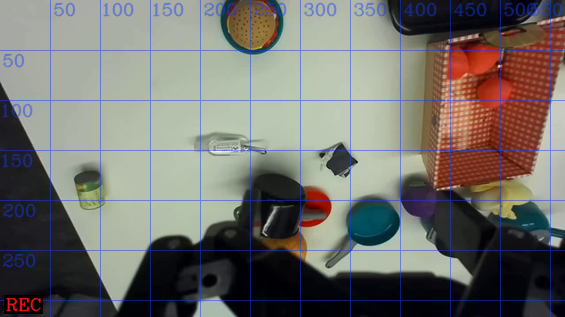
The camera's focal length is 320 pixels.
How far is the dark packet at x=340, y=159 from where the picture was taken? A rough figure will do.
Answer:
26 in
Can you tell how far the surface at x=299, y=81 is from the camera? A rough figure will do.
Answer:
23 in
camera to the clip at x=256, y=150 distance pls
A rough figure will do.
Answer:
25 in
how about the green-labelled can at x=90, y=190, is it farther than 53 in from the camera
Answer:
no
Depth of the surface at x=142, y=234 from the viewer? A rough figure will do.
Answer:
28 in
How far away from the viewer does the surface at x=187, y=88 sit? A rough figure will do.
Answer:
22 in
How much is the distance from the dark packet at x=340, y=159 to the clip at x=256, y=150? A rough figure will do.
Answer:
7 in
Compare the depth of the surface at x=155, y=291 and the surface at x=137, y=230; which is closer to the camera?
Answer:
the surface at x=155, y=291
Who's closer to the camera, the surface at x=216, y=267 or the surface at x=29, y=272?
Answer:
the surface at x=216, y=267
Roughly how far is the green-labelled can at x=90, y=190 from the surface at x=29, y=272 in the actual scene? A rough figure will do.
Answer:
62 in
